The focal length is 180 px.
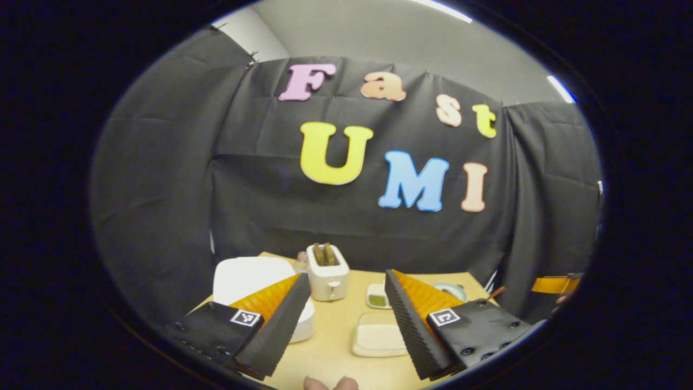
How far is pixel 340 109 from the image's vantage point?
2.689 ft

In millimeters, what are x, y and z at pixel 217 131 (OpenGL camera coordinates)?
(-796, 461, -761)

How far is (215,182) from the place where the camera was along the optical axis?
32.09 inches

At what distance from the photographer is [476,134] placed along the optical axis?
2.594 feet

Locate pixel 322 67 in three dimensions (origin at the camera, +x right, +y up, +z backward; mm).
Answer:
(-152, 924, -778)

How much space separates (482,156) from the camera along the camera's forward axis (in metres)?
0.803

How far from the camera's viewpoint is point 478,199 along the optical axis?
0.816 m

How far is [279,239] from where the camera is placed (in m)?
0.881

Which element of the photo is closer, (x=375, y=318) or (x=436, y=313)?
(x=436, y=313)

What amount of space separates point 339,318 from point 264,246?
2.074ft

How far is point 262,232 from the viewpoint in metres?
0.871

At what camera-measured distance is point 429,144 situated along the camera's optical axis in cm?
82.7

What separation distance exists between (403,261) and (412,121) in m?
0.904

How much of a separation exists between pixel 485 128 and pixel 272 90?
1.398 meters

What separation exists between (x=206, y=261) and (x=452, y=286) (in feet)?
4.503

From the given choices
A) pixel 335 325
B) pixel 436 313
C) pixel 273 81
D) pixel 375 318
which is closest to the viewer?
pixel 436 313

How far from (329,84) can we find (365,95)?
22.6 cm

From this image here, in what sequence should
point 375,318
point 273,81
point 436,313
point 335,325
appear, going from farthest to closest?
1. point 273,81
2. point 375,318
3. point 335,325
4. point 436,313

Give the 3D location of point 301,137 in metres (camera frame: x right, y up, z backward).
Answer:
(-0.236, 0.359, -0.827)

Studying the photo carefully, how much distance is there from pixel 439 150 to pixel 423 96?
1.287 feet

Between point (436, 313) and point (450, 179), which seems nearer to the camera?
point (436, 313)

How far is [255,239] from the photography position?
2.869 ft
